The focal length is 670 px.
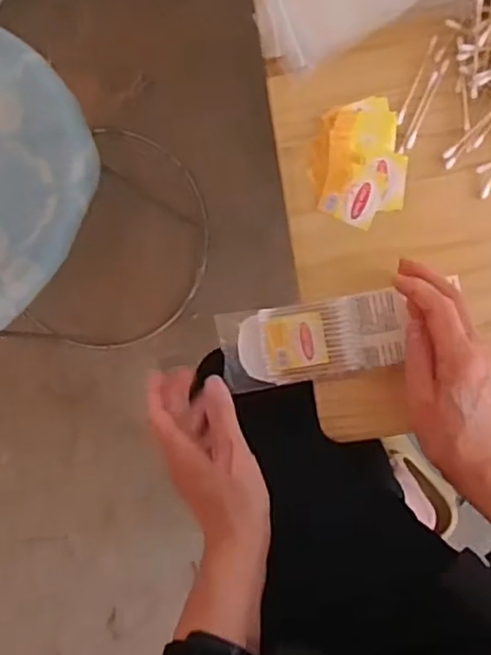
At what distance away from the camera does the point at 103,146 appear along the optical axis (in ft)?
3.222

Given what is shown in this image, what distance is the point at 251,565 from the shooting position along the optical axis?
421 mm

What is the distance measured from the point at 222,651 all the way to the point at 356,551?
314 mm

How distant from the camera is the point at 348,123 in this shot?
0.502 metres

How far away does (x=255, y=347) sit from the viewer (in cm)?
51.4

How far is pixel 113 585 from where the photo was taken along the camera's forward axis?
41.30 inches

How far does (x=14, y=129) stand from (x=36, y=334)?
1.565 feet

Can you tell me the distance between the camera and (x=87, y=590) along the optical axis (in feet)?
3.433

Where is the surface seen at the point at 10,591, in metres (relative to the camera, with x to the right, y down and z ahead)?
(-0.375, 0.427, 1.079)

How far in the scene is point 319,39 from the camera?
50.5 centimetres

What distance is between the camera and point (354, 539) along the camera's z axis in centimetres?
67.0

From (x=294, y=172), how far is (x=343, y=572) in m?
0.401

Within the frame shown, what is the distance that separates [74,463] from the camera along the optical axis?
1079 millimetres

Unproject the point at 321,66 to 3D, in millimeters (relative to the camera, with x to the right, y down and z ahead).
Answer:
(59, -196, 509)

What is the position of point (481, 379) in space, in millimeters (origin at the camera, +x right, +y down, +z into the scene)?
(151, 34, 413)

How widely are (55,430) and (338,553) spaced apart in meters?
0.575

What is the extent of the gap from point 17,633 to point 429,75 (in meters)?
1.019

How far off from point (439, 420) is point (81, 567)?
81.3cm
